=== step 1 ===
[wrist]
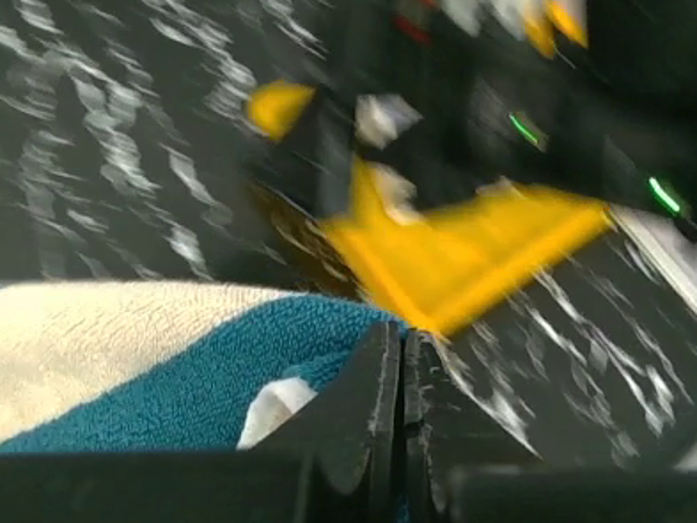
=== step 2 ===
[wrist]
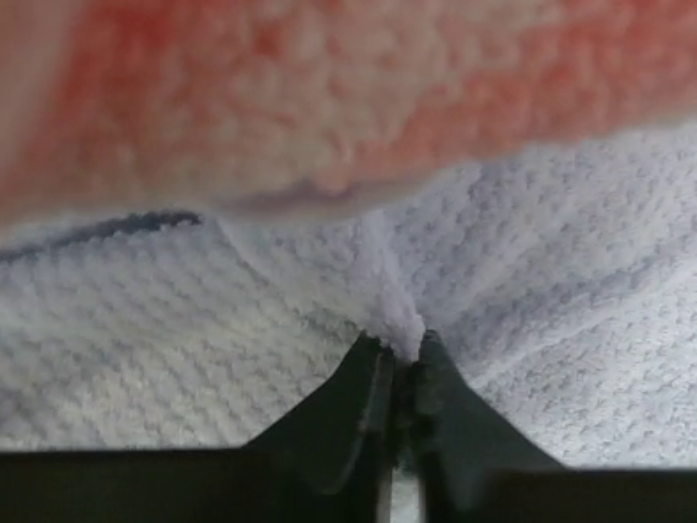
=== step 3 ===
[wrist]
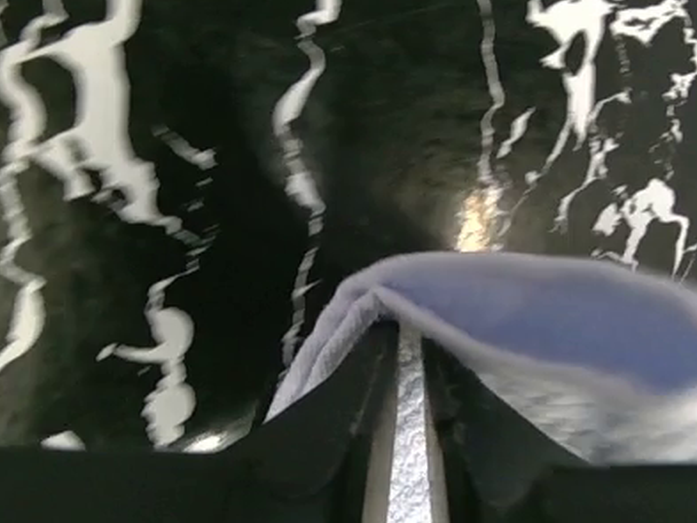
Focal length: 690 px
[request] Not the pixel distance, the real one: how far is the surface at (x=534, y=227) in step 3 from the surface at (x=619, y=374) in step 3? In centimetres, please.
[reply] 5.3
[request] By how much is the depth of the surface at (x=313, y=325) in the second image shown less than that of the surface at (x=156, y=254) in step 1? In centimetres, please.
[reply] 44.4
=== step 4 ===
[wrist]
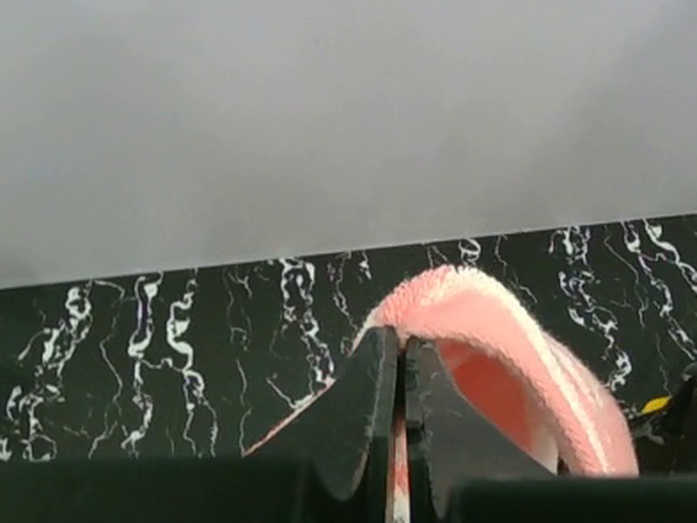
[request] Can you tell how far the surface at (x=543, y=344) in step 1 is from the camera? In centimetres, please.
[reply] 60.9
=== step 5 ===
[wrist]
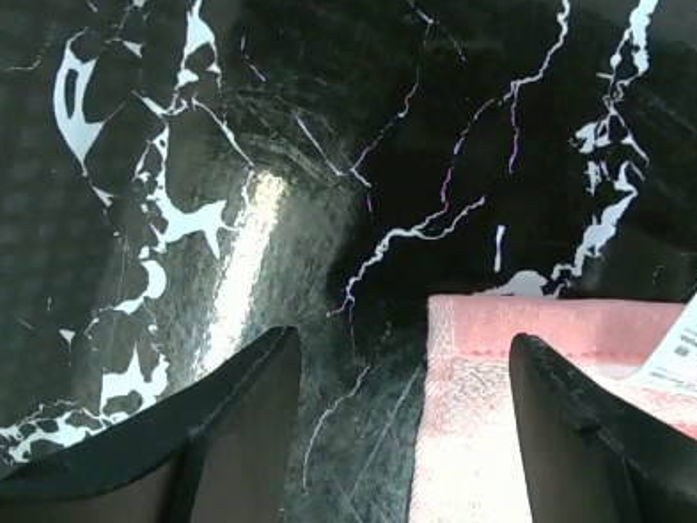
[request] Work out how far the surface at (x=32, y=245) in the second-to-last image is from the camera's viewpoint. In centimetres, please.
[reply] 74.4
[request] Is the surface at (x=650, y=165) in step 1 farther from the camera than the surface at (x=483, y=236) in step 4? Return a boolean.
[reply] false
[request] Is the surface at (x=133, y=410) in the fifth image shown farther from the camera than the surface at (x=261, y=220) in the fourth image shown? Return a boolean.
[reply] false
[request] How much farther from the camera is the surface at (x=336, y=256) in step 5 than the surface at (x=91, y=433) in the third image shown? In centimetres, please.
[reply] 3.3
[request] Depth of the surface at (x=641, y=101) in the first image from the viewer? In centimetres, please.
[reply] 22.6
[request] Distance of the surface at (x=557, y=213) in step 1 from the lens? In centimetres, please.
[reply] 65.6
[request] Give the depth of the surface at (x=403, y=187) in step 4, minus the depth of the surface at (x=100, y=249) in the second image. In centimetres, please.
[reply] 64.4
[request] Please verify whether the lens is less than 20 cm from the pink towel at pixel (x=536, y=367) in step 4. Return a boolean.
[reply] true
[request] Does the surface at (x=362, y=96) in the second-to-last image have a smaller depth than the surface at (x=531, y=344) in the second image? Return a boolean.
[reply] false
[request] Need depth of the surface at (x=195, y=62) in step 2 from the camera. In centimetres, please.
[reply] 10.5
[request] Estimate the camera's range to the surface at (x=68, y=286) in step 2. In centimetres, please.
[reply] 12.4
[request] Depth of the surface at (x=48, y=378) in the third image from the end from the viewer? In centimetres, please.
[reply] 13.3
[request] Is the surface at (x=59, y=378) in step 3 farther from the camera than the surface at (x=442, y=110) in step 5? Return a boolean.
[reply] false
